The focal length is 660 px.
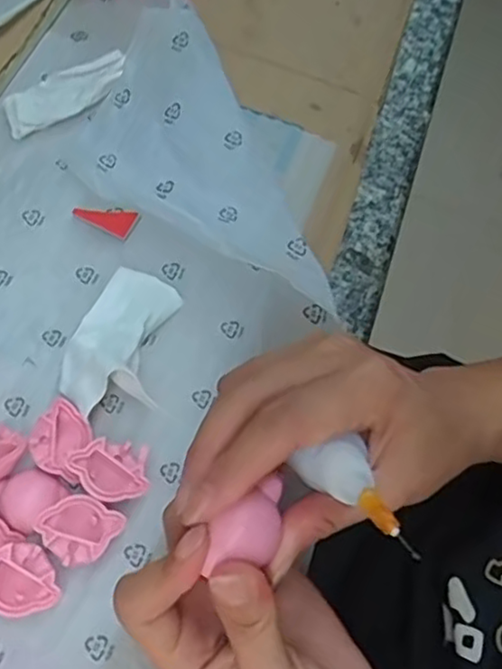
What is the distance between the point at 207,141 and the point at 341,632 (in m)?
0.23

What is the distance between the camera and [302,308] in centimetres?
32.5

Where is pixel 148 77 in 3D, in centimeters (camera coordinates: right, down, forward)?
(-5.7, -14.5, 35.5)

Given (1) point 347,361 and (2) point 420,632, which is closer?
(1) point 347,361

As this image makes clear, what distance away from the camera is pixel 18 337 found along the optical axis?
1.089 feet

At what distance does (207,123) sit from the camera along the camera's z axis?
334 mm

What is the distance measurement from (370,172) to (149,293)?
0.536 feet

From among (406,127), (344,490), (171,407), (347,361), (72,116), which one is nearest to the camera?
(344,490)

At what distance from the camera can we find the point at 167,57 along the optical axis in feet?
1.16

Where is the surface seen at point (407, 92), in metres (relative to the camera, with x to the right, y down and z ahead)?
(0.104, -0.162, 0.432)

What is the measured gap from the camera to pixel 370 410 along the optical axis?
0.22m

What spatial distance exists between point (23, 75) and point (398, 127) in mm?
242

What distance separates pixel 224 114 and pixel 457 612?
267 mm

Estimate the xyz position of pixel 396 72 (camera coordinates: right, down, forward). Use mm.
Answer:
(98, -177, 435)

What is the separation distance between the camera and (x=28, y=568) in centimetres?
28.5

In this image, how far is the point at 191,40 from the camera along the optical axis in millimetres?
351

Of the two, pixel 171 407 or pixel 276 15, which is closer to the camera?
pixel 171 407

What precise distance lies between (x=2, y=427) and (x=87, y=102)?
194 millimetres

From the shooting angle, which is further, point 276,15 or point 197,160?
point 276,15

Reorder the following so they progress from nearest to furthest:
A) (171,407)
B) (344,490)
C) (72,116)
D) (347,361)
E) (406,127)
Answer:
(344,490), (347,361), (171,407), (72,116), (406,127)

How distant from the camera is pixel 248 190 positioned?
1.084 feet

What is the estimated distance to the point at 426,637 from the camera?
0.34m

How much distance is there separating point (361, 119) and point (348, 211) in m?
0.07
